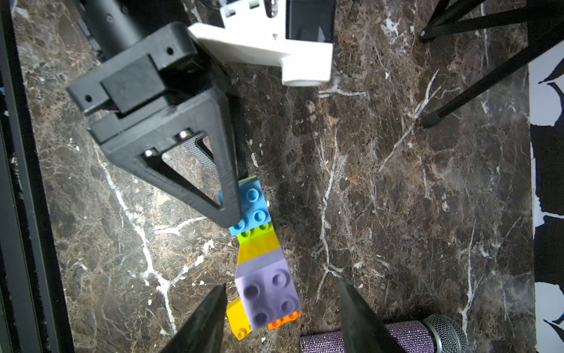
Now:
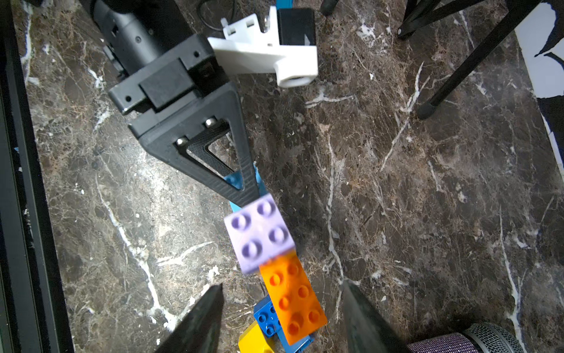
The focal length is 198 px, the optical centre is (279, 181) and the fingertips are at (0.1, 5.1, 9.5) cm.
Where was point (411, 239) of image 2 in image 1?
[394, 237]
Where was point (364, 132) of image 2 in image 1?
[370, 131]
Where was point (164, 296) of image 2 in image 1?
[158, 261]
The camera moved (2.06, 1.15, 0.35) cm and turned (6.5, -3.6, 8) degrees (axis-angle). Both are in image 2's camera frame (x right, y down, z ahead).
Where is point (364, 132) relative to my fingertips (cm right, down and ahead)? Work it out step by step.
Same point in image 1: (370, 131)
Lens distortion: small, but non-square pixels can throw off triangulation
Depth: about 28.2 cm
Right of the camera: about 12.1 cm
Down from the camera: about -6.5 cm
From the fingertips = (right, down, depth) - fingertips = (12.1, -6.5, 28.2) - (0.1, 5.1, 9.5) = (12.0, -11.6, 18.7) cm
Between the fingers? no
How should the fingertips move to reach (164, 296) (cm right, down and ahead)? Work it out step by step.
Same point in image 1: (158, 261)
Lens distortion: small
Without the rotation = (158, 261) rotated by (-6.5, 3.6, -8) degrees = (182, 301)
Parallax in x = 182 - 164 = 18 px
Pixels from centre = 182 - 279 = -97 px
Depth = (focal length * move right - pixels from centre * move ahead) / parallax = (198 * 2.06 - (-97) * 0.35) / 18 = (407.88 - (-33.95)) / 18 = 441.83 / 18 = 24.5 cm
Right of the camera: about -14.3 cm
Down from the camera: about 13.2 cm
From the fingertips = (right, down, depth) - fingertips = (-14.3, 13.2, 24.5) - (0.1, 5.1, 9.5) = (-14.4, 8.1, 15.0) cm
Between the fingers? no
